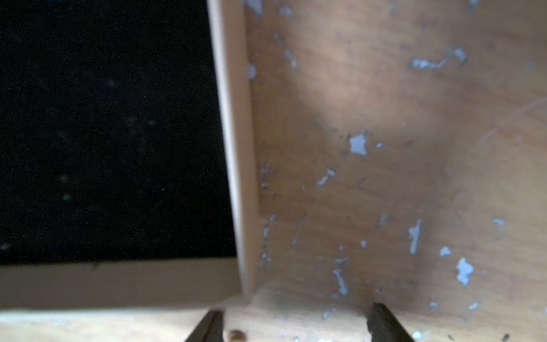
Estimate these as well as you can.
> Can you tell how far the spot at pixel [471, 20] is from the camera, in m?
About 0.06 metres
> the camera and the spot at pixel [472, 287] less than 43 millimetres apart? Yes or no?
No
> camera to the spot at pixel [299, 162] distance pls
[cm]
About 8 centimetres
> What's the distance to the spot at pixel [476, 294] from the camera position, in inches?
About 4 inches
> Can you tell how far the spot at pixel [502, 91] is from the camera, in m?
About 0.07 metres
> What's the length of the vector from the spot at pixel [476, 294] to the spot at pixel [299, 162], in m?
About 0.08 metres
